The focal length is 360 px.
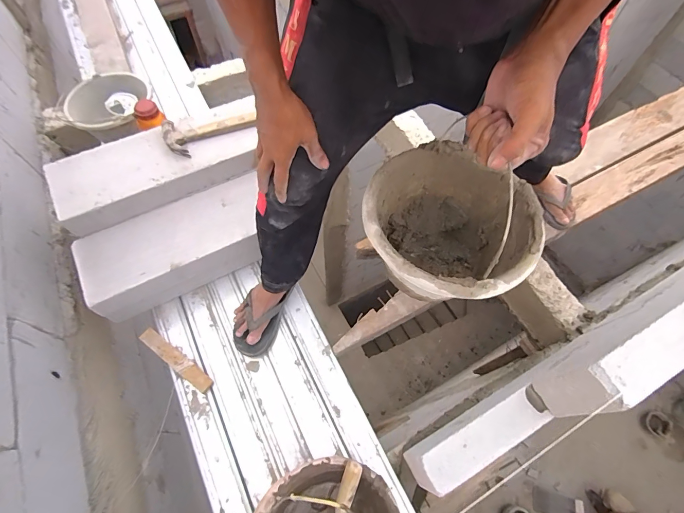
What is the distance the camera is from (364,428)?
2.927 ft

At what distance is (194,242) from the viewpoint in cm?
94.4

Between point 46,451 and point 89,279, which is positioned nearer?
point 46,451

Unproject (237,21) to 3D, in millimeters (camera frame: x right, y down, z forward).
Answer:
(-118, -264, 402)

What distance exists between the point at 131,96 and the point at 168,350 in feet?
2.61

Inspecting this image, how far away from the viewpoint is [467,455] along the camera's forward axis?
68.2cm

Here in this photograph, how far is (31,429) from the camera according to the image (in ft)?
2.37

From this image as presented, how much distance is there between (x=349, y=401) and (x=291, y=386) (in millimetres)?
156

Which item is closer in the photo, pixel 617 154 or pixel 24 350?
pixel 24 350

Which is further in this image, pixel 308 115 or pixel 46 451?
pixel 46 451

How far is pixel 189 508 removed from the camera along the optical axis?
1.21m

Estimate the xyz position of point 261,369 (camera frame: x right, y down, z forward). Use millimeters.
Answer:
(-213, 300, 947)

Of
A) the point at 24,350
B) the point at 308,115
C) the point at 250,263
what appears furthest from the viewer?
the point at 250,263

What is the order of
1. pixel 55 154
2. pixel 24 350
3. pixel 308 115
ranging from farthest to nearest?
pixel 55 154 > pixel 24 350 > pixel 308 115

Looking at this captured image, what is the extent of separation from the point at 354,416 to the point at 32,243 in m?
1.04

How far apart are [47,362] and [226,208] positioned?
56.5 cm

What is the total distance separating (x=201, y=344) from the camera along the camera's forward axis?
96.5 cm

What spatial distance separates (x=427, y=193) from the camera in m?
0.65

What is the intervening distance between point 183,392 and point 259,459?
0.25 metres

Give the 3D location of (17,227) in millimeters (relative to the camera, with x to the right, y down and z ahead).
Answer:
(-871, -77, 958)

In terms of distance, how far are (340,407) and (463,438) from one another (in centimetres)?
32.4

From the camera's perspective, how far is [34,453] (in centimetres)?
70.4

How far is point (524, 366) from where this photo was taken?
1002 millimetres
